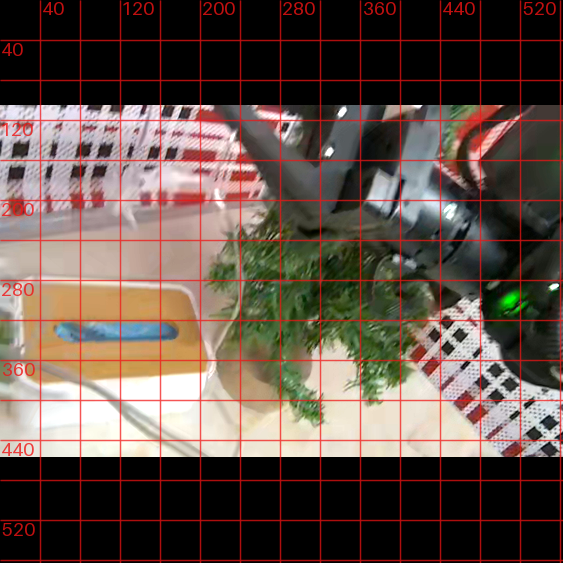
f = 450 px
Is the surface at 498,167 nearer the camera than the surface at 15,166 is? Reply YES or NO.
YES.

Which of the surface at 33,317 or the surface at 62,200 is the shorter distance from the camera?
The surface at 33,317.

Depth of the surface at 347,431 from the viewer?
Approx. 58.6 centimeters.

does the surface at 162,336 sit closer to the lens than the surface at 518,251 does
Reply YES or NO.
NO.

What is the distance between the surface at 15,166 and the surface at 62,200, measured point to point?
Approx. 8.1 centimeters.

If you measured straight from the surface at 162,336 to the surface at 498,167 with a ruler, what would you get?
Approx. 35.8 centimeters.

